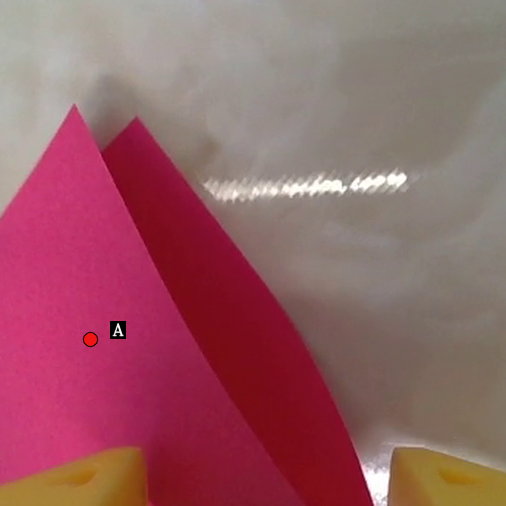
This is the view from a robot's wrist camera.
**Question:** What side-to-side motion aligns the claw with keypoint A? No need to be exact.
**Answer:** Left: 3 centimeters.

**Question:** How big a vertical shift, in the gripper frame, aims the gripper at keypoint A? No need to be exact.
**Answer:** Up: 1 centimeter.

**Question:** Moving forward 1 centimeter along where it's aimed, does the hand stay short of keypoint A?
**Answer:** Yes.

